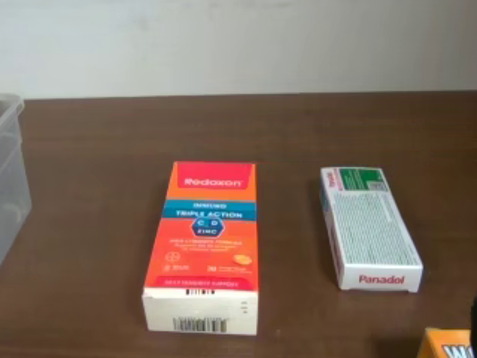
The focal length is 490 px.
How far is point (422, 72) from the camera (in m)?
0.62
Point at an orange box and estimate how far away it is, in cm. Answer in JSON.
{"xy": [198, 297], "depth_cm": 28.2}
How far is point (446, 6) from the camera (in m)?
0.57
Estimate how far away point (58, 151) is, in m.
0.52
